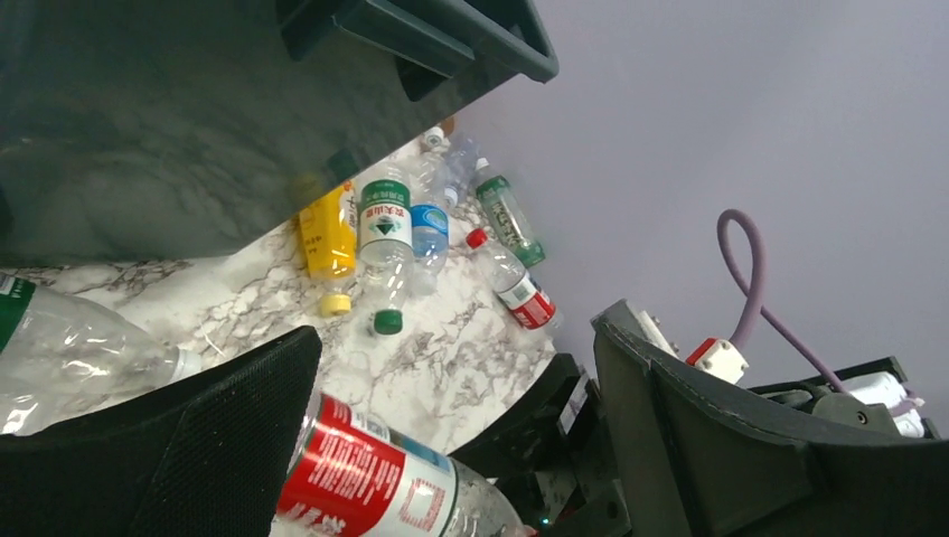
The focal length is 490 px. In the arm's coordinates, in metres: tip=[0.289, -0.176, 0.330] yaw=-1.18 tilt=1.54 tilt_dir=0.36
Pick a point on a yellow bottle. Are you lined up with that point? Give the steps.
Yellow bottle: pixel (327, 218)
Going straight down, the gripper lands at: (95, 500)
Error right in the image: about 0.084 m
Error up in the image: about 0.281 m
Image right, in the arm's axes = (cos(yaw), sin(yaw)) = (cos(-1.18), sin(-1.18)) = (0.381, -0.925)
Image up, in the arm's axes = (-sin(yaw), cos(yaw)) = (0.925, 0.381)
Move = error right * image right + error up * image up = 0.084 * (0.381, -0.925) + 0.281 * (0.925, 0.381) = (0.292, 0.029) m
New position = tip + move = (0.289, -0.176) + (0.292, 0.029) = (0.581, -0.147) m
Length of the move = sqrt(0.292^2 + 0.029^2) = 0.293 m
Lined up (within 0.02 m)? 0.293 >= 0.02, so no
